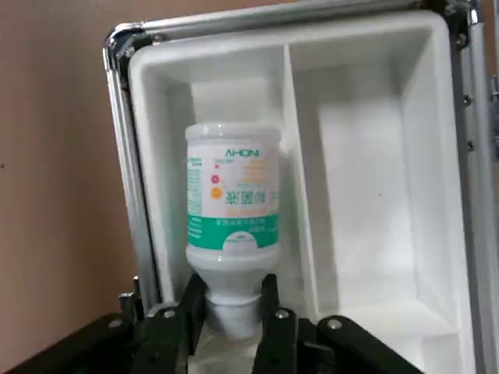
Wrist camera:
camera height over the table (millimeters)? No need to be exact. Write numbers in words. Two hundred fifty millimetres.
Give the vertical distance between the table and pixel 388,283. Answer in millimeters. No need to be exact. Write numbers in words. Seventy-nine millimetres.
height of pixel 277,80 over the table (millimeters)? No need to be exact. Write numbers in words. Eighty-seven millimetres.
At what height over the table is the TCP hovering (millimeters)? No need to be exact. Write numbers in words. Ninety-eight millimetres.
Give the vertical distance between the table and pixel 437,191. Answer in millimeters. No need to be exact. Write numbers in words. One hundred three millimetres.
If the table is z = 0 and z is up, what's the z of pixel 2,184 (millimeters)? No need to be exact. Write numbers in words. Zero millimetres.
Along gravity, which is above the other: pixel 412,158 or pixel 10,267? Pixel 412,158.
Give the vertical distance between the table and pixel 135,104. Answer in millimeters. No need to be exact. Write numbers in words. One hundred fifteen millimetres.
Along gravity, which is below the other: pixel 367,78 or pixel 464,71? Pixel 367,78.
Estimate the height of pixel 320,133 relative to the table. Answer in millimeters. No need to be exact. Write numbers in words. Seventy-nine millimetres.
